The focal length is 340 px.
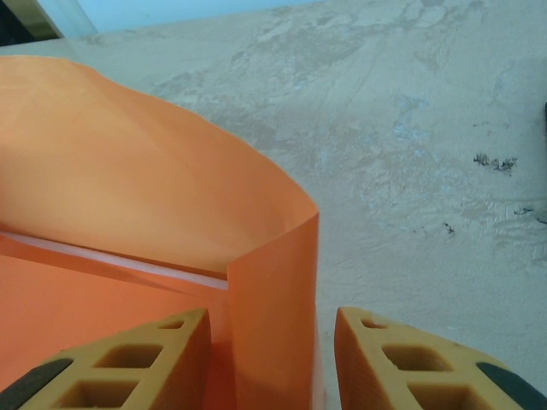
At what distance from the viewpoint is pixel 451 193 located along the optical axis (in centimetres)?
26.5

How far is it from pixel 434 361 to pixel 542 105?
1.060 feet

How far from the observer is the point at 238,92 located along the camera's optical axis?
1.214ft

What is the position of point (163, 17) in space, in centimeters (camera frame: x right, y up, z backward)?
(-17.0, 29.2, -52.7)

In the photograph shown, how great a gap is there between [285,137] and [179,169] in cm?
23.1

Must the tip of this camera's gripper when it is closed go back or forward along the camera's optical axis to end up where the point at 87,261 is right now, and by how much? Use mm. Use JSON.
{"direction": "forward", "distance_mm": 30}

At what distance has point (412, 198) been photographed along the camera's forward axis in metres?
0.269

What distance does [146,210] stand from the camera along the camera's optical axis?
0.111 meters

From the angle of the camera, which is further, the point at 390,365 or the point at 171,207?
the point at 171,207

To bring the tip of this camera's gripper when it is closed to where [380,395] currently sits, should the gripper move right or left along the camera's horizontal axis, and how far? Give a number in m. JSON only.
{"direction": "right", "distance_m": 0.018}

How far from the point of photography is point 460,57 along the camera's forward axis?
337mm

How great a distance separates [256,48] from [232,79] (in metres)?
0.058

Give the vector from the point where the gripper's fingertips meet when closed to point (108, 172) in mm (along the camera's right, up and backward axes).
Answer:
(-53, 44, -15)

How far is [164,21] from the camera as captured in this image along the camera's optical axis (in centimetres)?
53.2

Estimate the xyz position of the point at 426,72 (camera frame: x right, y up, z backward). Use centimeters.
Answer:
(15.5, 13.1, -33.6)

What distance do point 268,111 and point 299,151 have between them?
0.065m

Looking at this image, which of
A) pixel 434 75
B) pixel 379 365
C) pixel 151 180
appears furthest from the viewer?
pixel 434 75

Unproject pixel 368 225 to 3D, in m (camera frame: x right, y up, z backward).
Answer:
(0.076, -0.017, -0.264)

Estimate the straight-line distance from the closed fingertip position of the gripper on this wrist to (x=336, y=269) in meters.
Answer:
0.165

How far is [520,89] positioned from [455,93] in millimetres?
55

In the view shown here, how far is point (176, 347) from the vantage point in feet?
0.231

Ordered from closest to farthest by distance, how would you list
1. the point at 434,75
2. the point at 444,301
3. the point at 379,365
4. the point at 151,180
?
the point at 379,365 < the point at 151,180 < the point at 444,301 < the point at 434,75

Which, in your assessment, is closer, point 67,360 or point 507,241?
point 67,360

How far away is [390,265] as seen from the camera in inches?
9.64

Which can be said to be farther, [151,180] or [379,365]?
[151,180]

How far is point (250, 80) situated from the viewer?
0.377 m

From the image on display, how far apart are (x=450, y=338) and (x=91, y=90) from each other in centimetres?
23.7
